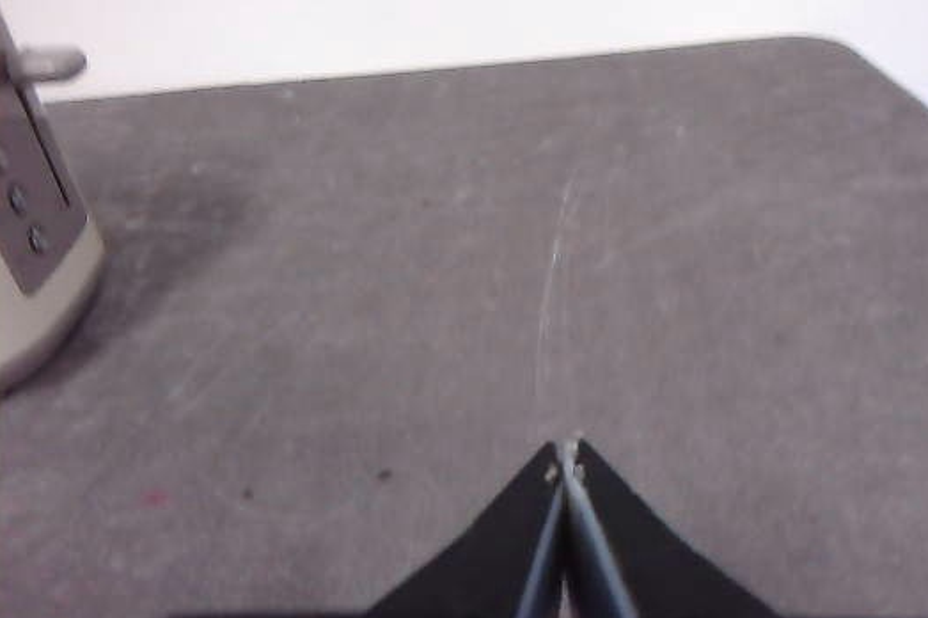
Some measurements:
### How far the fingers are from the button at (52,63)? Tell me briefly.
The button at (52,63) lies roughly 356 mm from the fingertips.

